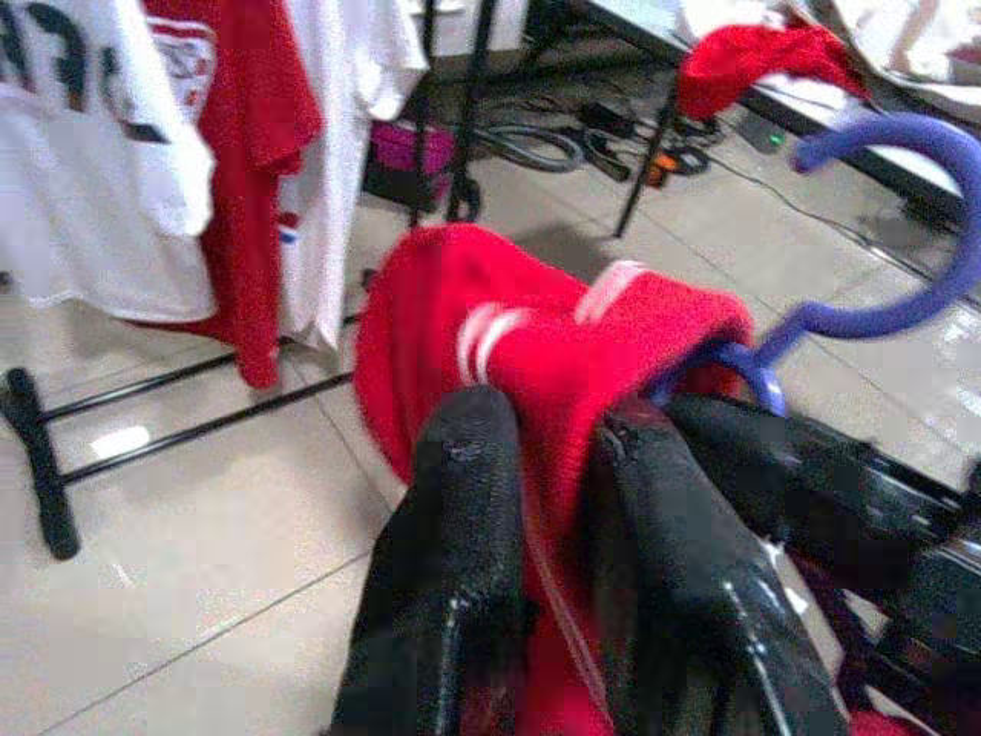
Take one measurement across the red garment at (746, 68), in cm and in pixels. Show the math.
Physical size ~ 16.5 cm
Edges: (679, 77), (846, 55)
Size in the image = sqrt((846 - 679)**2 + (77 - 55)**2) = 168 px
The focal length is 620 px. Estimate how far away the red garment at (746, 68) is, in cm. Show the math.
Distance from the camera = focal length * physical size / size in the image = 620 * 16.5 / 168 = 60.9 cm
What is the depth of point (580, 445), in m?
0.076
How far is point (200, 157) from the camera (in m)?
0.624
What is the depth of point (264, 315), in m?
0.854
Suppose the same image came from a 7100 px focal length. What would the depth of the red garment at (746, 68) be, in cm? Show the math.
Distance from the camera = focal length * physical size / size in the image = 7100 * 16.5 / 168 = 697.3 cm
